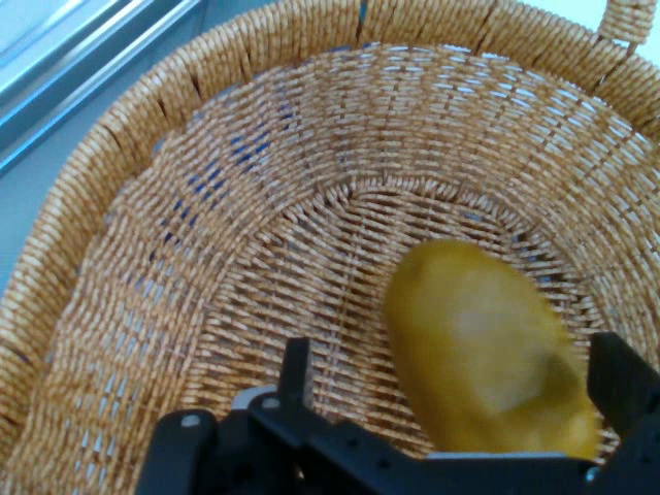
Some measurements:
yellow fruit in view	Yes.
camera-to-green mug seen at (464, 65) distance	Green mug not found.
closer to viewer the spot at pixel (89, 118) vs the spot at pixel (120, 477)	The spot at pixel (120, 477).
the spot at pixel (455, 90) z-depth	26.3 cm.
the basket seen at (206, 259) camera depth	25.3 cm.
